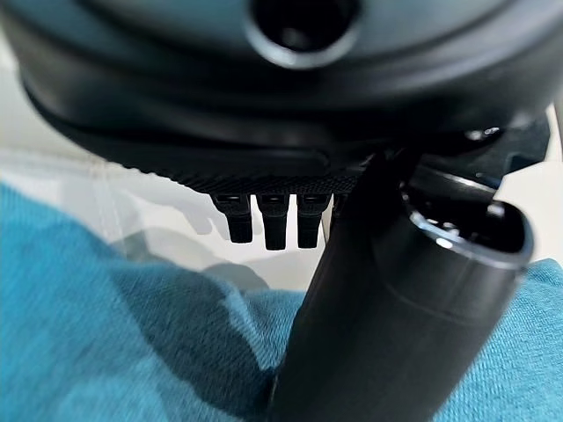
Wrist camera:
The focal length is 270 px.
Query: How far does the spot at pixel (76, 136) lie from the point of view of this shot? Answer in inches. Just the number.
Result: 2.4
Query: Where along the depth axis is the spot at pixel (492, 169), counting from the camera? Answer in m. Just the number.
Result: 0.065
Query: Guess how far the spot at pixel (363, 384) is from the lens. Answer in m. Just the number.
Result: 0.078
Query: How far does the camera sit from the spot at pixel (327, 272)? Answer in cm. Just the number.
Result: 8.5
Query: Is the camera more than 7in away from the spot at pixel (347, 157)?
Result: No
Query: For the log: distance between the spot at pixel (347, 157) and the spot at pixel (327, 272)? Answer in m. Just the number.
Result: 0.036
